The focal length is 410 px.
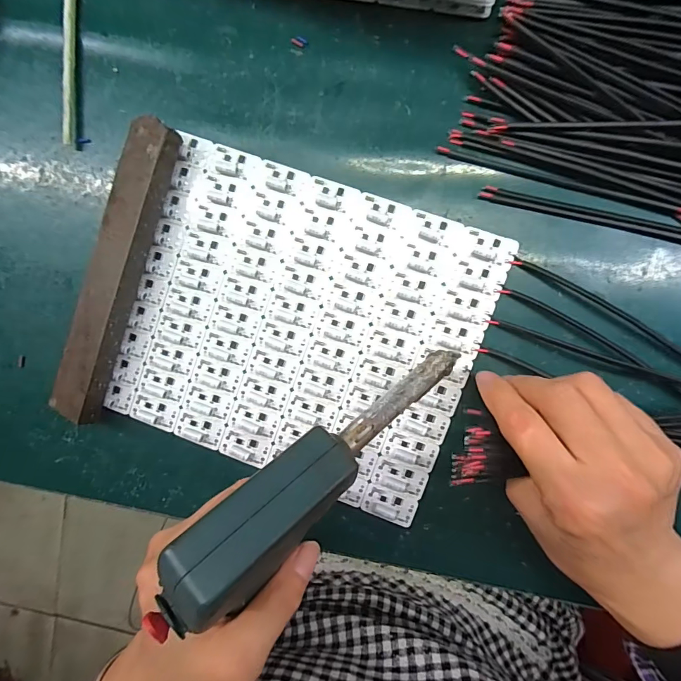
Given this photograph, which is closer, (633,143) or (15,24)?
(633,143)

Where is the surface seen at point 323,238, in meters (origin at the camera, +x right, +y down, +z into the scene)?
(-0.012, -0.067, 0.269)

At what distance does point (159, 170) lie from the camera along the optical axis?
0.836ft

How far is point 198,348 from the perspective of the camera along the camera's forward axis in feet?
0.911

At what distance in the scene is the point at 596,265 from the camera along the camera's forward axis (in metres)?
0.256

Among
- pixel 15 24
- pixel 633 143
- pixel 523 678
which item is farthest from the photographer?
pixel 523 678

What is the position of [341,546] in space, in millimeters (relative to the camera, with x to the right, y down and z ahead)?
(0, 140, 272)

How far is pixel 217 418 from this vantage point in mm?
278

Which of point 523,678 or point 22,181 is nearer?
point 22,181

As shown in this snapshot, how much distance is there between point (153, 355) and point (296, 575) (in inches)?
6.77

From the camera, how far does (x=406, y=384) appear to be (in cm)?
20.7

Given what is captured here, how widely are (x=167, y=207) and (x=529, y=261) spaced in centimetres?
24.0

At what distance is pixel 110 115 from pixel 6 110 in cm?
8.0

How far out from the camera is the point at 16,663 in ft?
3.270

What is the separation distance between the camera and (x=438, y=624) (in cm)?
29.8

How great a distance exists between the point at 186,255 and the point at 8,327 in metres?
0.142

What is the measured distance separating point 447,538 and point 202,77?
0.349 meters

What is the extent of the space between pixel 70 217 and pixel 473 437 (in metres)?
0.305

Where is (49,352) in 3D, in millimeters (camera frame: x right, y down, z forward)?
(-210, 9, 286)

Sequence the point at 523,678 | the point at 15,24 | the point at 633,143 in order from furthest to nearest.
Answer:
the point at 523,678, the point at 15,24, the point at 633,143

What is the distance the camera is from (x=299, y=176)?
0.883ft

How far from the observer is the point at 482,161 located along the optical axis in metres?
0.260
